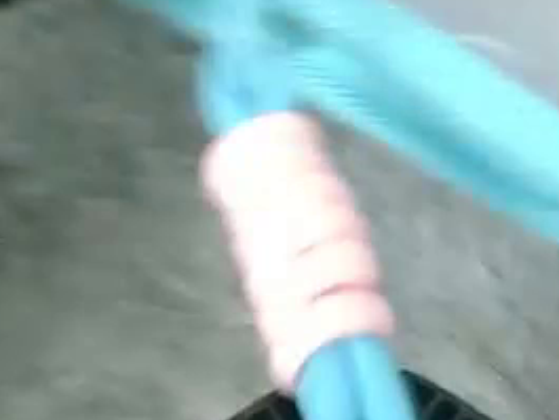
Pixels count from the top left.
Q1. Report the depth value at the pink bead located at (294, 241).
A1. 12.4 cm.

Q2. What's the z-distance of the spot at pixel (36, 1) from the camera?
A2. 23.2 cm.

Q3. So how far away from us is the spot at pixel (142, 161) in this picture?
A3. 23.0 cm.

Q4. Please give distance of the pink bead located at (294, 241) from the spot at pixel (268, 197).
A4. 0.7 cm.

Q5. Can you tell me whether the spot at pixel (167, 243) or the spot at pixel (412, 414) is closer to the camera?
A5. The spot at pixel (412, 414).

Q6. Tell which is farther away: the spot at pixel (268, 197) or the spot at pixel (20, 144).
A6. The spot at pixel (20, 144).

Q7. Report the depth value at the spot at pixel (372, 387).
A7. 11.7 cm.

